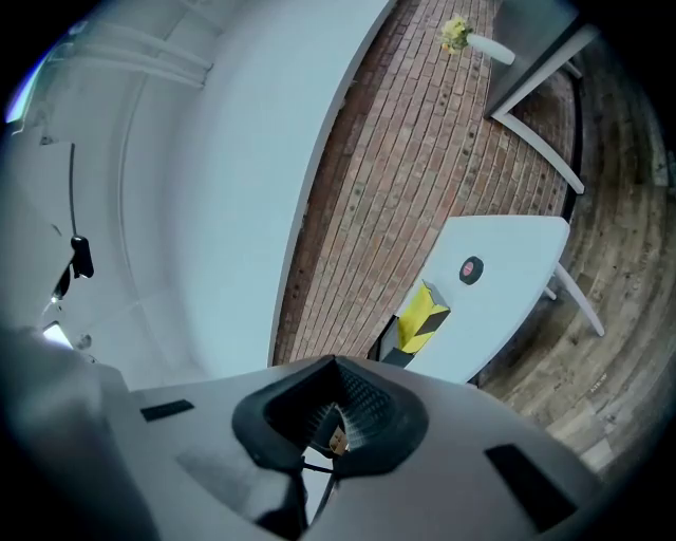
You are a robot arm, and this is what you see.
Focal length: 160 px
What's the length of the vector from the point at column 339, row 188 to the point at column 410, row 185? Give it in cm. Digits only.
33.2
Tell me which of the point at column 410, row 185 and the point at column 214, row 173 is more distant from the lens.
point at column 214, row 173
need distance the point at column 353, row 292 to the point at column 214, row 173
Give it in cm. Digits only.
112.8
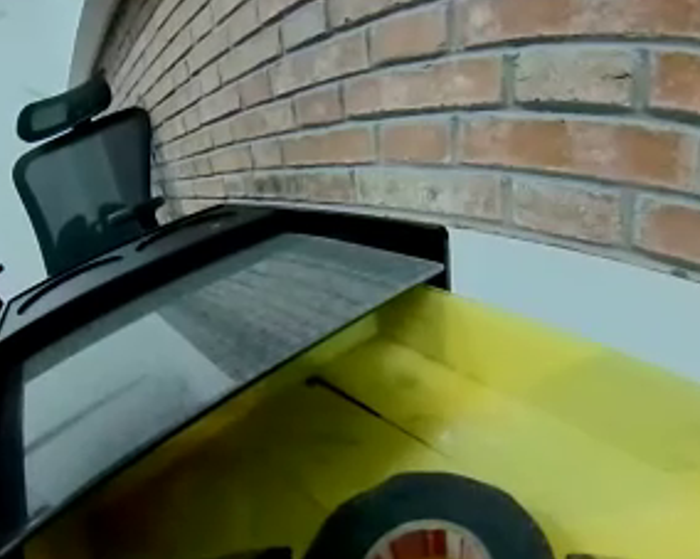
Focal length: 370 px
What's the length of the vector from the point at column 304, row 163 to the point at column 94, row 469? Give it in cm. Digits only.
56.5
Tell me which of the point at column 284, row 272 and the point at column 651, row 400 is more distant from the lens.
point at column 284, row 272
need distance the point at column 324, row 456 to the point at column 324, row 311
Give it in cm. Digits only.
6.0
